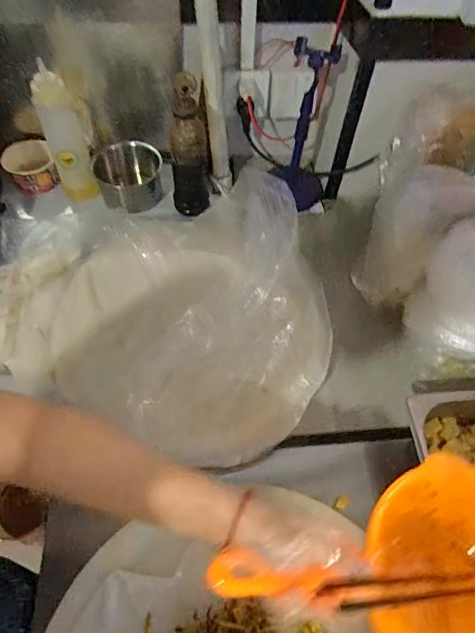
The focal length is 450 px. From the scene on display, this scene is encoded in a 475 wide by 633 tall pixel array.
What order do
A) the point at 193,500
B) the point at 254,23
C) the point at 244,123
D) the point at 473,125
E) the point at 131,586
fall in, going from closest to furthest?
the point at 193,500 → the point at 131,586 → the point at 473,125 → the point at 254,23 → the point at 244,123

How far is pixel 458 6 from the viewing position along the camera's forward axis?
0.64 meters

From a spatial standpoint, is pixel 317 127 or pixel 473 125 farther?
pixel 317 127

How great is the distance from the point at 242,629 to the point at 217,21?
91.1cm

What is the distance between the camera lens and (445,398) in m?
0.61

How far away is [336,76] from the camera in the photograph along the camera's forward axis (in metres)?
0.78

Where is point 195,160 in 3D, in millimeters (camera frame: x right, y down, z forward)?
(-76, -282, 806)

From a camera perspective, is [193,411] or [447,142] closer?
[193,411]

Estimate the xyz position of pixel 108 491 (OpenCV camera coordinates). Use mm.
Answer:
(-109, 148, 379)

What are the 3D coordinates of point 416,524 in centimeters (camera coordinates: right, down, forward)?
(19.1, 22.2, 47.7)

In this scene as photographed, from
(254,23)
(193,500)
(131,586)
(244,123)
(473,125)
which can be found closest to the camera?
(193,500)

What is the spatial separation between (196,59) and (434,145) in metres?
0.49

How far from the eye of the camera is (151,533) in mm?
561

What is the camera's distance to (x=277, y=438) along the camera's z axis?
614 mm

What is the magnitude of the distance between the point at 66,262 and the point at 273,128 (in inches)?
19.82

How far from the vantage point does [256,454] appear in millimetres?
612

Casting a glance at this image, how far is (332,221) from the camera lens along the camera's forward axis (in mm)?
891

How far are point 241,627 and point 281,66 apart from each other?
0.87 meters

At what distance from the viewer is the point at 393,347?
70.7cm

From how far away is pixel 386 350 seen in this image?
71.4 cm

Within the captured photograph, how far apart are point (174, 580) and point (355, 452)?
2.031ft

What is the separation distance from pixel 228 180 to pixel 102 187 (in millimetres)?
243

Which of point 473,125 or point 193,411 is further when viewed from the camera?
point 473,125
